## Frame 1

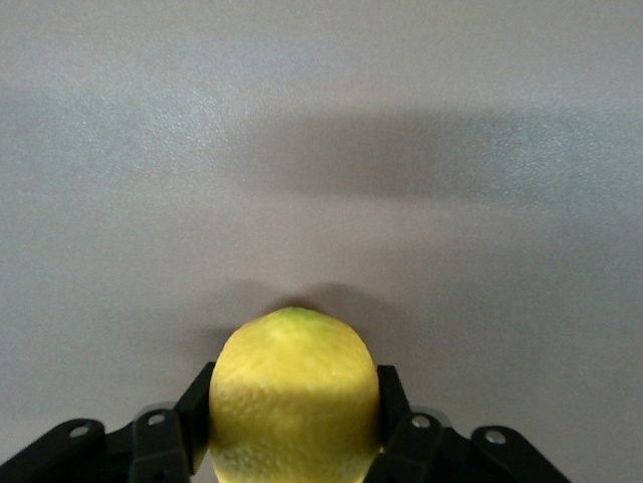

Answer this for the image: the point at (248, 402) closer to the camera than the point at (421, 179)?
yes
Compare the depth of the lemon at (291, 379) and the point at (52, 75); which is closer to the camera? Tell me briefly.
Looks like the lemon at (291, 379).
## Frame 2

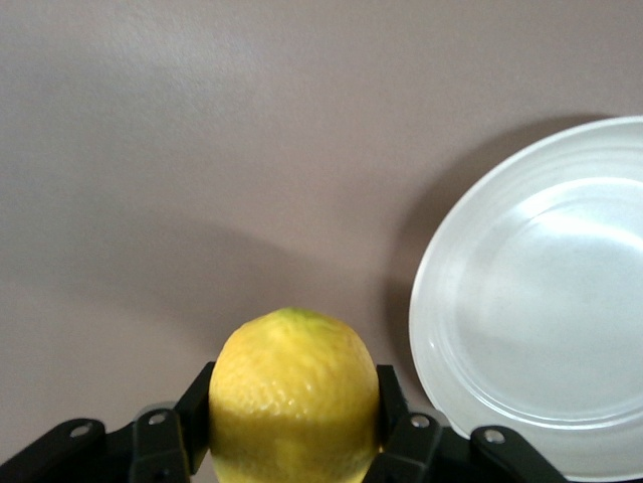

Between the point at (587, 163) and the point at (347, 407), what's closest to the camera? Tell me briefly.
That's the point at (347, 407).
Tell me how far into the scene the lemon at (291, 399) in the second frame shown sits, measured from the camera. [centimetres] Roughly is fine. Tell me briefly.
12 cm, roughly.
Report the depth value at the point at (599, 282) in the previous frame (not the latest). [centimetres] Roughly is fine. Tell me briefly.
16 cm or so.
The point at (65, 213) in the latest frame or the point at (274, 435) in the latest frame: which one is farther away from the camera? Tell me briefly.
The point at (65, 213) in the latest frame.
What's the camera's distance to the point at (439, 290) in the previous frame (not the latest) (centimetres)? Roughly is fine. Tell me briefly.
Depth: 16 cm.
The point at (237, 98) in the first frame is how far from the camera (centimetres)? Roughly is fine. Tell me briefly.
Around 14 cm.
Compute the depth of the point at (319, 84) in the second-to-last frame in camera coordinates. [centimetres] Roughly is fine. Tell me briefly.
14 cm.
